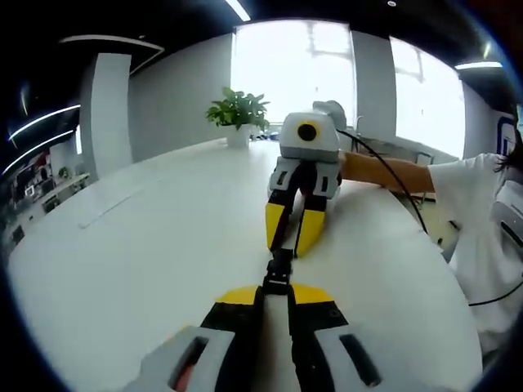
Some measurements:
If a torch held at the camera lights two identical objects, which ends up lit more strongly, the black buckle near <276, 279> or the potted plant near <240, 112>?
the black buckle

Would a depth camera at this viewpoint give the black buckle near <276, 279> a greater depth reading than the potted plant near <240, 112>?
no

